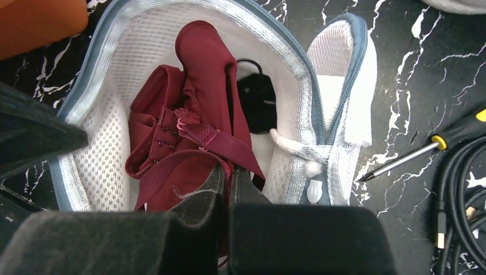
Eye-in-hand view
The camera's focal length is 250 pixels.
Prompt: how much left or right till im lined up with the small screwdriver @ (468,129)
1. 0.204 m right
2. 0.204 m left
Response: 1. 0.204 m right

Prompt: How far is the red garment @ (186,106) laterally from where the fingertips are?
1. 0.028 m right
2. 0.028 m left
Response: 2. 0.028 m left

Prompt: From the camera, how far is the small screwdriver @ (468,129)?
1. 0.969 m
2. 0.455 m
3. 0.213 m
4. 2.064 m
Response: 3. 0.213 m

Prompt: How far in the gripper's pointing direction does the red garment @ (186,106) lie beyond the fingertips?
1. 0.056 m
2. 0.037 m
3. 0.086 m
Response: 2. 0.037 m

